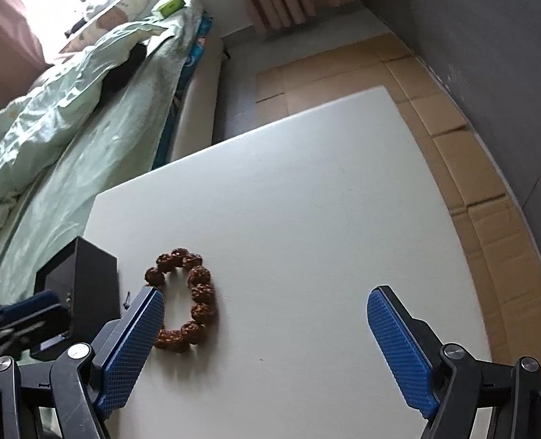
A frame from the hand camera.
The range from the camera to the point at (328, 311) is 7.8in.
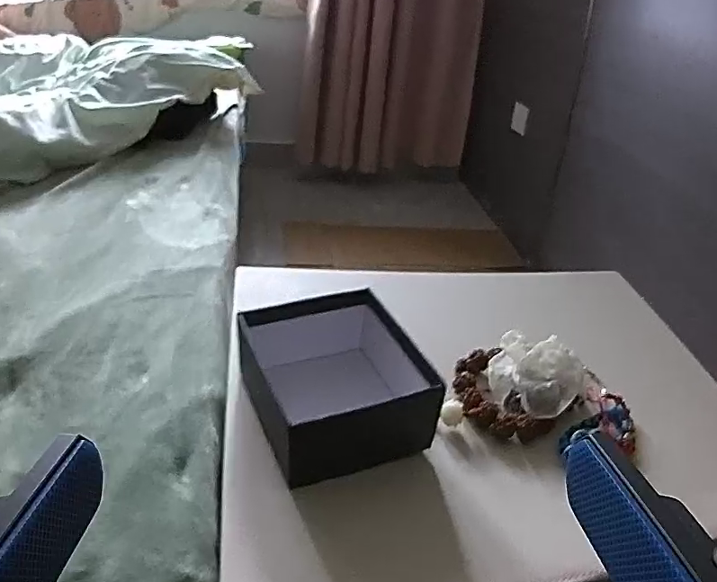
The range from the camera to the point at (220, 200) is 27.7in.
